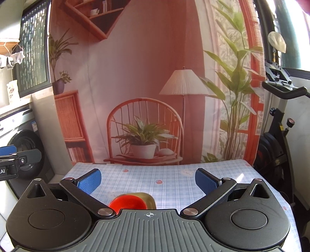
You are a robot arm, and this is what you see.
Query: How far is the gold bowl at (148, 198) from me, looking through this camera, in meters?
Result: Somewhere near 0.475 m.
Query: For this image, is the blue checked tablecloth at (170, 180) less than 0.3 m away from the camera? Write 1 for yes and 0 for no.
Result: 0
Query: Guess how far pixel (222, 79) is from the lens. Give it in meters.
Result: Somewhere near 0.625 m.
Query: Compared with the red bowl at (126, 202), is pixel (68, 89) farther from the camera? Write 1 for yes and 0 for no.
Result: 1
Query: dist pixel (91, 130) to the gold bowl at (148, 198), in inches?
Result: They're about 21.1 in apart.
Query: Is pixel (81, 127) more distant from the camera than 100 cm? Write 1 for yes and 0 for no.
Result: 0
